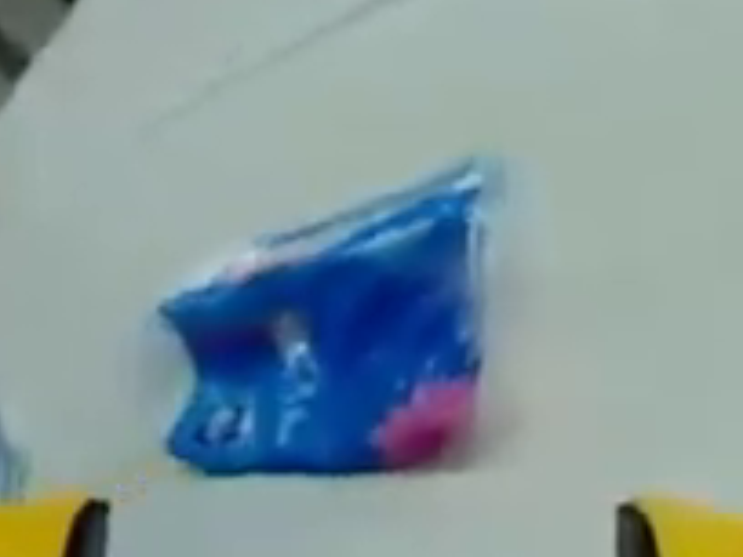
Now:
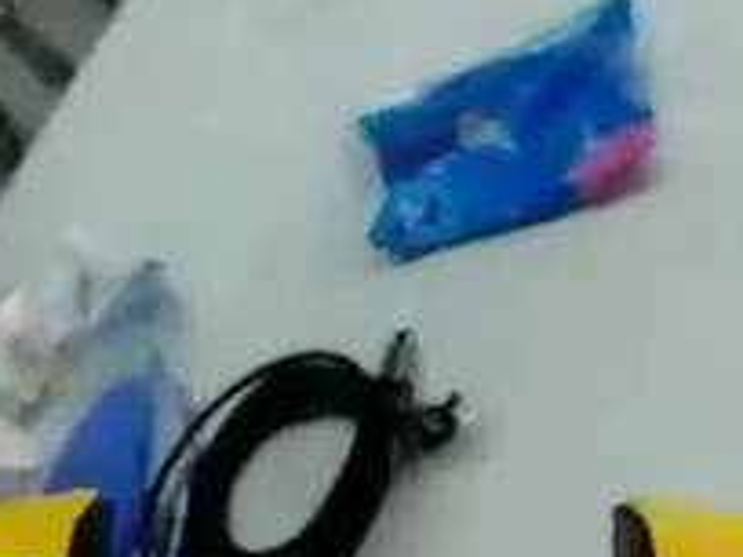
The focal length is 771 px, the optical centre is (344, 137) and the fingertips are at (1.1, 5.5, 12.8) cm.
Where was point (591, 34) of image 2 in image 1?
[422, 247]
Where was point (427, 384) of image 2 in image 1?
out of view
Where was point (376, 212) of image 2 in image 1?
[181, 412]
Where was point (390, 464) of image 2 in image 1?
out of view
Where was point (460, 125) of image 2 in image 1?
[277, 325]
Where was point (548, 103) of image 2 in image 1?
[368, 325]
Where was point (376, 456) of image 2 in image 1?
out of view
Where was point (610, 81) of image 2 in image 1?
[438, 313]
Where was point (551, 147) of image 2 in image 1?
[365, 385]
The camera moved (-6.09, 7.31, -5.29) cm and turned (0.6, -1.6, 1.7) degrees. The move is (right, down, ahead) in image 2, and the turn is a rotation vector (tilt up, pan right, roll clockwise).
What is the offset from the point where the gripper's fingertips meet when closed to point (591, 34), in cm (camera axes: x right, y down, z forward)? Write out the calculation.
Same point in image 1: (422, 247)
Lens distortion: small
Without the rotation = (422, 247) rotated by (-0.6, 1.6, -1.7) degrees = (447, 253)
Disparity in y = 253 - 34 = 219 px
Pixels from centre = 253 - 137 = 116 px
Depth = (focal length * move down - pixels from centre * move ahead) / disparity = (771 * 7.31 - 116 * (-5.29)) / 219 = (5636.01 - (-613.64)) / 219 = 6249.65 / 219 = 28.5 cm
Right of the camera ~ 9.5 cm
Down from the camera ~ -4.0 cm
Offset = (right, down, depth) - fingertips = (9.5, -4.0, 28.5) - (1.1, 5.5, 12.8) = (8.4, -9.5, 15.7) cm
Would the fingertips close on that exact spot? no
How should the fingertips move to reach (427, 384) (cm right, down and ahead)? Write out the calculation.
Same point in image 1: out of view, so can't triangulate
Depth ~ 25.1 cm
Right of the camera ~ 2.8 cm
Down from the camera ~ 8.4 cm
Offset = (right, down, depth) - fingertips = (2.8, 8.4, 25.1) - (1.1, 5.5, 12.8) = (1.7, 2.9, 12.3) cm
Would the fingertips close on that exact spot? no
